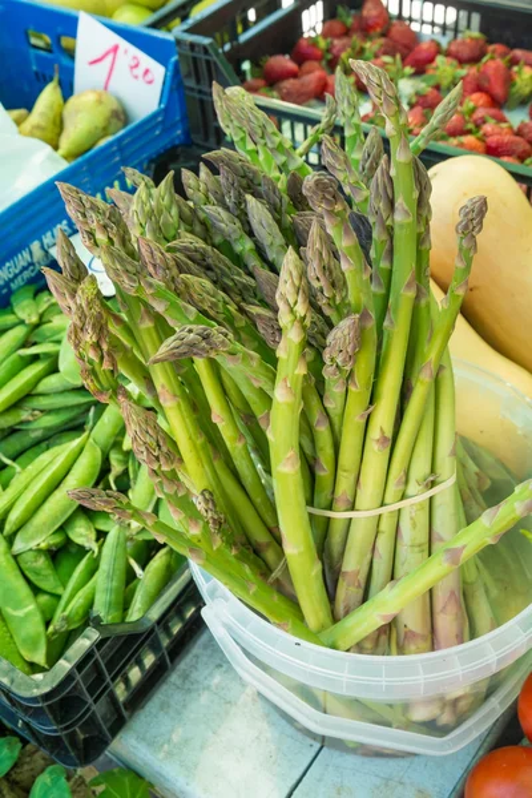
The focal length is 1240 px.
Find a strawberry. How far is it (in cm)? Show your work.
Position in the image: (302, 88)
Edges: (279, 95), (326, 80)
Size in the image = √((326 − 279)² + (95 − 80)²) = 49 px
Physical size ≈ 4.0 cm
Depth = focal length × physical size ÷ size in the image = 1240 × 4.0 ÷ 49 = 101.2 cm
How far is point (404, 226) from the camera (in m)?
0.58
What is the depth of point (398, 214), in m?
0.58
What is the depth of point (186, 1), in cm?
99.8
